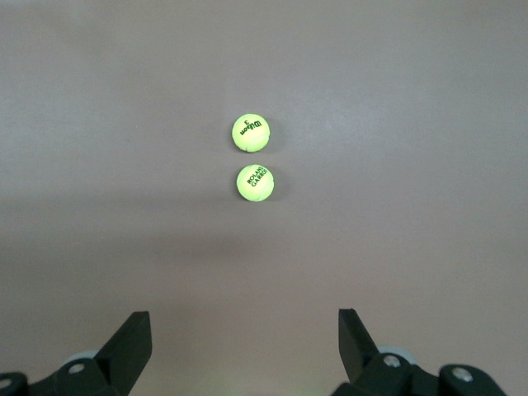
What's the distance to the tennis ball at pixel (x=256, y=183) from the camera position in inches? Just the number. 22.5
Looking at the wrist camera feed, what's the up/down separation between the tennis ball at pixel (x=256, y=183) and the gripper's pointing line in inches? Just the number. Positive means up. +1.6
